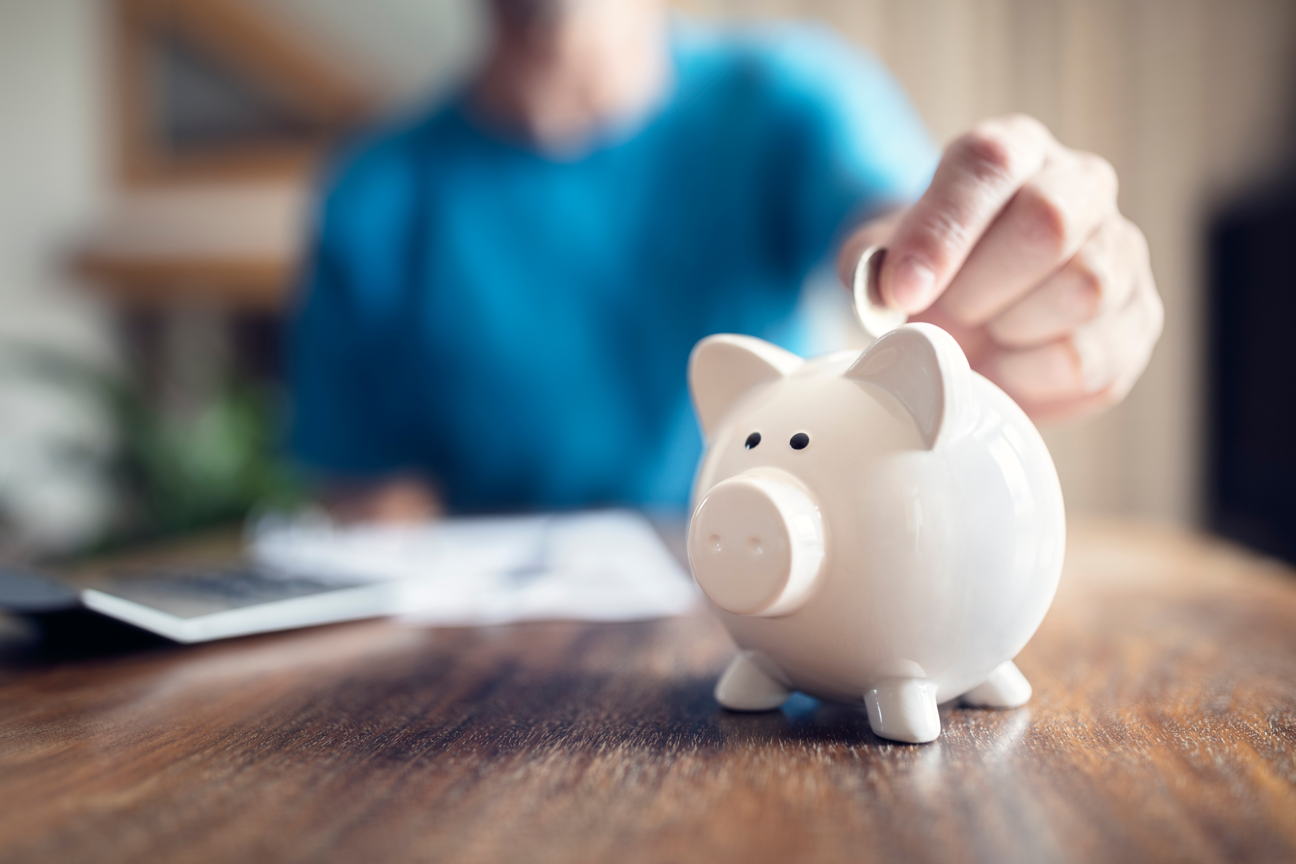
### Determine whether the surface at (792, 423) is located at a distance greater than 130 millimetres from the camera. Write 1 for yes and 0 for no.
1

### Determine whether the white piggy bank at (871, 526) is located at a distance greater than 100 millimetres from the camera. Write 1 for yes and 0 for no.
1

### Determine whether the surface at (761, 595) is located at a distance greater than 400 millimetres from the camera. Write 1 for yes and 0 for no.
0

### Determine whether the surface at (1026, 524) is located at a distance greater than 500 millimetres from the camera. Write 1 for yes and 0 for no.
0

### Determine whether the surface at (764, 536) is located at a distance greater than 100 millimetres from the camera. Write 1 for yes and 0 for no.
1

